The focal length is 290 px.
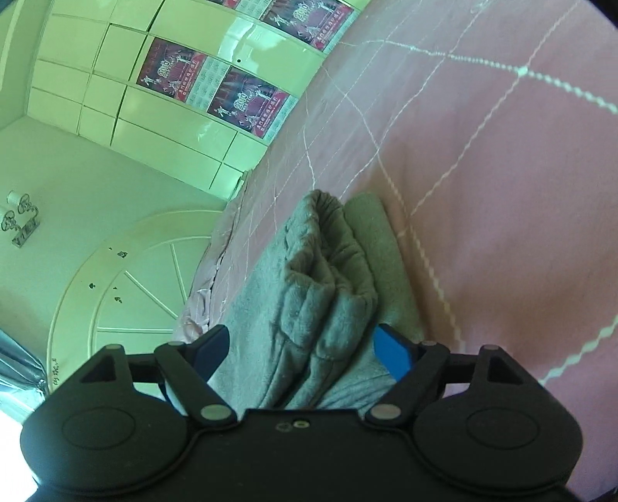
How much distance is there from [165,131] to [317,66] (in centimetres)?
118.6

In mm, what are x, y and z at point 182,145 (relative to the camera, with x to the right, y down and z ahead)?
(-911, -891, 1924)

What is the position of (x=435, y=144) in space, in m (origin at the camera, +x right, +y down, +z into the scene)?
(0.110, -0.100, 0.210)

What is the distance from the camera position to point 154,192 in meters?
1.86

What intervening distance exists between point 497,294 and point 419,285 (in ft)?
0.19

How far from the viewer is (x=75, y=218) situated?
133.1 centimetres

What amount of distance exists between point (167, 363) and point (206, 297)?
1065mm

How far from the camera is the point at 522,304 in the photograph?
107 millimetres

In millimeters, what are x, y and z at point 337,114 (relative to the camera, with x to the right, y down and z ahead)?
(68, -306, 535)

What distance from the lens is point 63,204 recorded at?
1329 mm

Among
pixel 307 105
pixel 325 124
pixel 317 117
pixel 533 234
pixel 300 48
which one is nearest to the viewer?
pixel 533 234

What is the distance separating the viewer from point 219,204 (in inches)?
86.19

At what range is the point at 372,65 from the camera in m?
0.46

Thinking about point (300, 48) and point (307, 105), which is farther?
point (300, 48)

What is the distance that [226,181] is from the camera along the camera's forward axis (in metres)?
2.16

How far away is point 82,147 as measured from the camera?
1.67 m

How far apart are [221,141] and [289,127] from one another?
108.1 cm

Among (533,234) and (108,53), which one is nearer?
(533,234)

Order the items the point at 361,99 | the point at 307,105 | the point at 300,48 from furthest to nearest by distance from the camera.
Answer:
the point at 300,48, the point at 307,105, the point at 361,99

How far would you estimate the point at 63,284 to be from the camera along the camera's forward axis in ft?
3.56

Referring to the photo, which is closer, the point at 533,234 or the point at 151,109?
the point at 533,234

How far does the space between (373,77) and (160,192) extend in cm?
188.9

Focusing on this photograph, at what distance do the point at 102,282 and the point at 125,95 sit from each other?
1406mm
